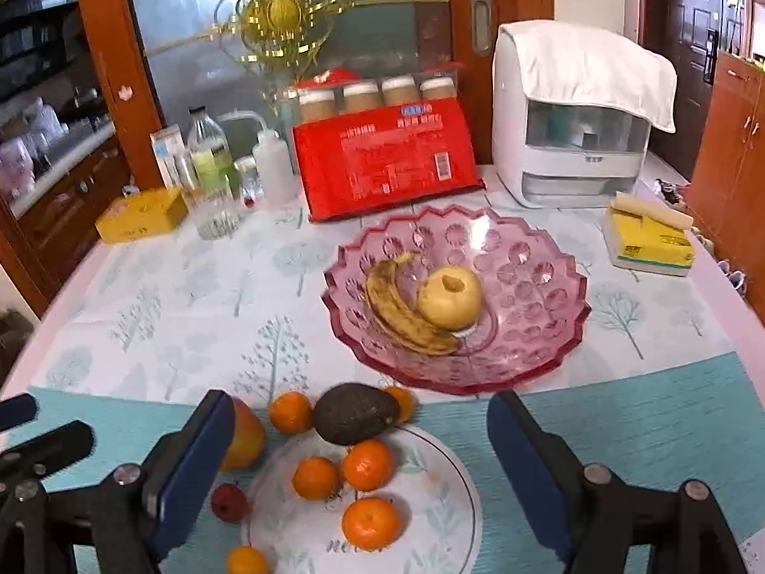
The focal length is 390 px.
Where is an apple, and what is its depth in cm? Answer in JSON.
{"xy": [448, 300], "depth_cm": 38.1}
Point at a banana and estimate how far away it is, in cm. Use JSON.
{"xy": [399, 321], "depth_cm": 38.2}
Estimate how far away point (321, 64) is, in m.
0.627
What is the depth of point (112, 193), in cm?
155.3
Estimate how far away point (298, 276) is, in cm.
52.0
